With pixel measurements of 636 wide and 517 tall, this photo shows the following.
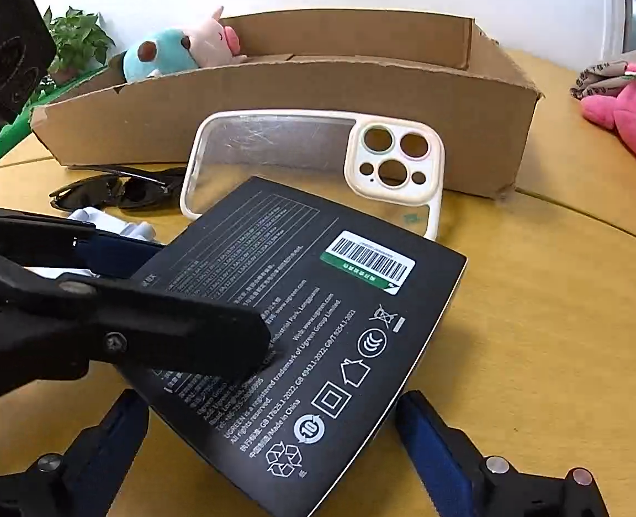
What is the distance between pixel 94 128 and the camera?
0.758 feet

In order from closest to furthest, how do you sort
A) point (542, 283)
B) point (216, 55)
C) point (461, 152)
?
1. point (542, 283)
2. point (461, 152)
3. point (216, 55)

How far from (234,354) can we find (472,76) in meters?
0.164

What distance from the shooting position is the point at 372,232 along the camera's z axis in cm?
11.8

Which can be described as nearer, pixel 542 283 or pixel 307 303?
pixel 307 303

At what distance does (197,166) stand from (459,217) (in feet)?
0.527

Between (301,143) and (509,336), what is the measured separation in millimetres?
143

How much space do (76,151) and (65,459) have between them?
320 mm

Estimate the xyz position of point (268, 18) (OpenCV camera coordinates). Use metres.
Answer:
(-0.061, -0.375, 0.425)

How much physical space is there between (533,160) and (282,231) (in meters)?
0.246

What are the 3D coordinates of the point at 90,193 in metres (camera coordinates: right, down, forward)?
(-0.178, -0.058, 0.224)

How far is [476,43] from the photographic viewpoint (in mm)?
319

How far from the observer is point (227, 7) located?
82.1 centimetres

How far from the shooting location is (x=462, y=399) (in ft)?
0.381

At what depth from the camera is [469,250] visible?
17.0 cm

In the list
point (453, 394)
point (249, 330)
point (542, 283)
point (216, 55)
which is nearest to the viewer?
point (249, 330)

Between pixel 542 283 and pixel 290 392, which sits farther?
pixel 542 283

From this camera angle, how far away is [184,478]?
3.88 inches

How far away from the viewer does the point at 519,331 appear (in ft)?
0.441

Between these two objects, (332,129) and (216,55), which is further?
(216,55)

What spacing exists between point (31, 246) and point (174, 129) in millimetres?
150

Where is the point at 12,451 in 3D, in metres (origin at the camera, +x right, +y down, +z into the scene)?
(-0.152, 0.094, 0.096)

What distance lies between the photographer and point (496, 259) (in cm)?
16.5
